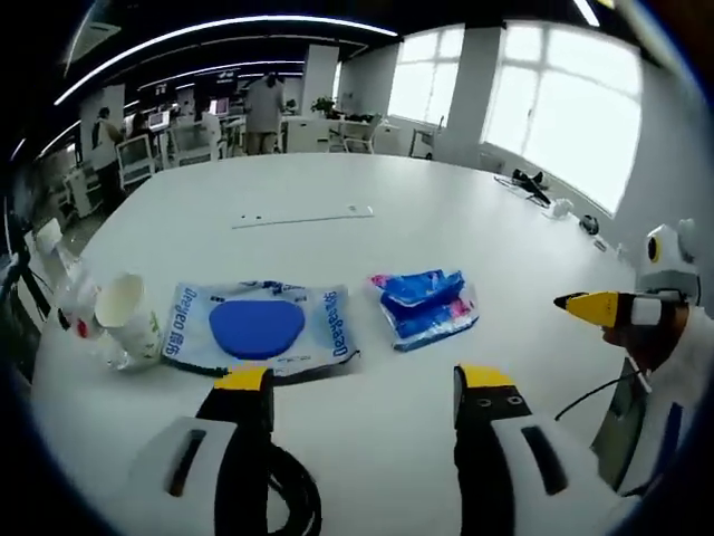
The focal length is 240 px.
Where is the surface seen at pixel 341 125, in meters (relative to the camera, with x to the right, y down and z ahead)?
(-0.309, -1.950, 2.865)

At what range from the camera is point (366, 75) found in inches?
167.95

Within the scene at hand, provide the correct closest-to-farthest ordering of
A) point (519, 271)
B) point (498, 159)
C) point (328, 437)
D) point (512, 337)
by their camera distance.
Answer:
point (328, 437), point (512, 337), point (519, 271), point (498, 159)

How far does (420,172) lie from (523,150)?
1907 millimetres

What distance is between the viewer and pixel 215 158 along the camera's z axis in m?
1.885

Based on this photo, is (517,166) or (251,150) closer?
(517,166)

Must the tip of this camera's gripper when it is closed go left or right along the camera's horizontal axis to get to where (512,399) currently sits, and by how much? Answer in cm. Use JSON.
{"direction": "right", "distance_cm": 6.0}

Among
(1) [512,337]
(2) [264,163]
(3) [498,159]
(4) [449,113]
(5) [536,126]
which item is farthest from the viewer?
(4) [449,113]

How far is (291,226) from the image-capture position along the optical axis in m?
0.407

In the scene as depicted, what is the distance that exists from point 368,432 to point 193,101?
10.475 feet

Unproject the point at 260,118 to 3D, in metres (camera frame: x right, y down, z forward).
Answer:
(-1.129, -1.596, 2.021)

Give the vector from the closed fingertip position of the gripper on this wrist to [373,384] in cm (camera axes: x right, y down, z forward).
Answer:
(1.1, 6.4, 8.2)

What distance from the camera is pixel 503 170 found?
2.083 meters

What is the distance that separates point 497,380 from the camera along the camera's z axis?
83 millimetres

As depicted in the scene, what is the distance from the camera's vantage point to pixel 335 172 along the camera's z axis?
693mm

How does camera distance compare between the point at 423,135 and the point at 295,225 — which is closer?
the point at 295,225

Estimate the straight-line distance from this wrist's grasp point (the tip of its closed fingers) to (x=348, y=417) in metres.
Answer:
0.099

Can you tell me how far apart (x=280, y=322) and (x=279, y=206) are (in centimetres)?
31.1

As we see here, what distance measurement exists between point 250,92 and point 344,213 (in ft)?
8.156

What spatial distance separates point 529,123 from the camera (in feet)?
5.348

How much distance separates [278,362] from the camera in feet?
0.658

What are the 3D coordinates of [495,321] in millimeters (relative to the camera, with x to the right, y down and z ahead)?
(188, 79, 291)

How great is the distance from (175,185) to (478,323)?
0.847m

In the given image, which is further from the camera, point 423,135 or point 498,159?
point 423,135

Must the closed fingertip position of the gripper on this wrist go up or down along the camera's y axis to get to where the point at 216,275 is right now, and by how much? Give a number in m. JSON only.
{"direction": "up", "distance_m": 0.037}

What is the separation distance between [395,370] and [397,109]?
4634 mm

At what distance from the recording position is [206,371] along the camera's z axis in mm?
179
